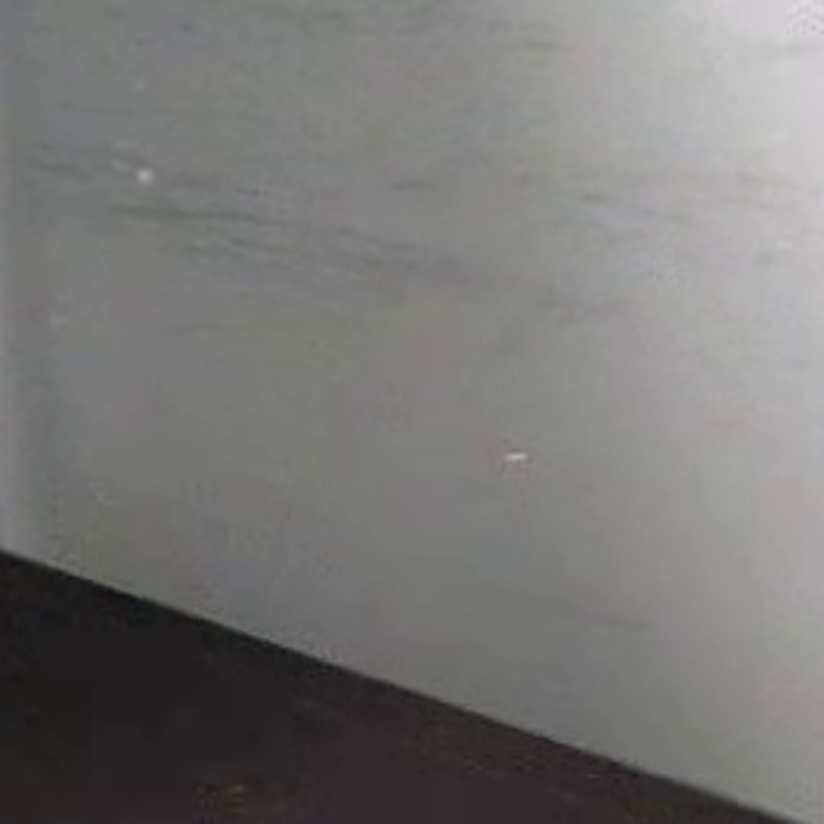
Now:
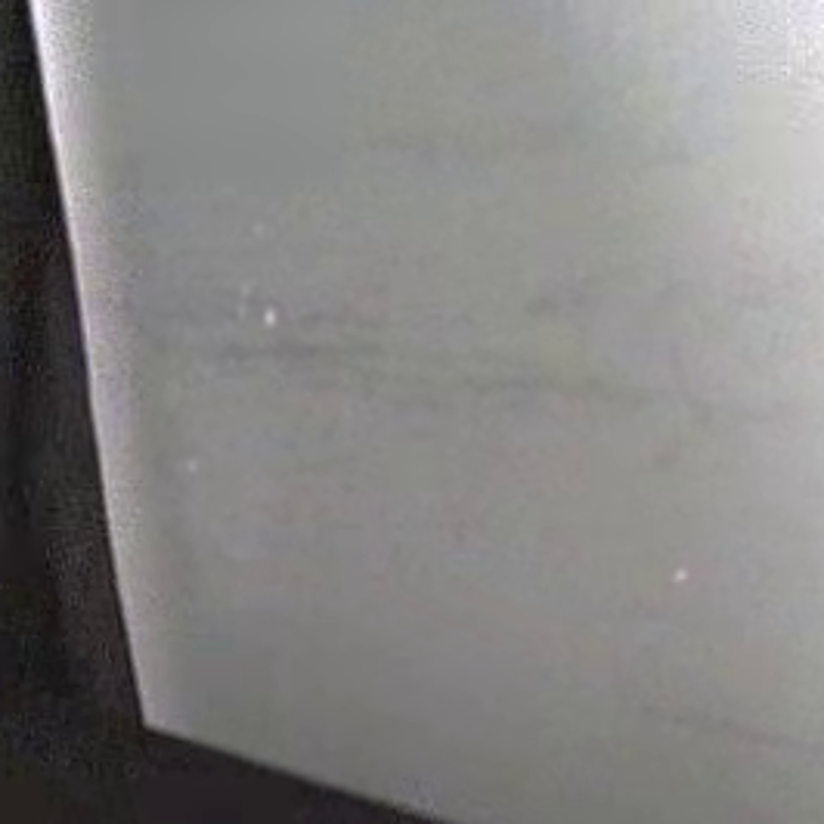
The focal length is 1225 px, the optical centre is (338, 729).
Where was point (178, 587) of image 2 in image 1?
[41, 446]
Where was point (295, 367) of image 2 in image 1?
[168, 229]
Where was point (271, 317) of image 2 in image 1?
[145, 177]
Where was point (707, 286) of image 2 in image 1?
[560, 178]
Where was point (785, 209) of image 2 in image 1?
[635, 108]
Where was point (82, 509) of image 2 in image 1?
out of view
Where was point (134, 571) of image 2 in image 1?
out of view
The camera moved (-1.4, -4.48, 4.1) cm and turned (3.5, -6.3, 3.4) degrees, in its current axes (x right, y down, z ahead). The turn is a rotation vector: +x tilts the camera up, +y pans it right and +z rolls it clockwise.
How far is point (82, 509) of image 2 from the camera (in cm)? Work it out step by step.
Same point in image 1: out of view, so can't triangulate
Estimated depth ≈ 92.3 cm
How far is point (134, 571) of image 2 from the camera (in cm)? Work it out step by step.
Same point in image 1: out of view, so can't triangulate
Estimated depth ≈ 104.6 cm
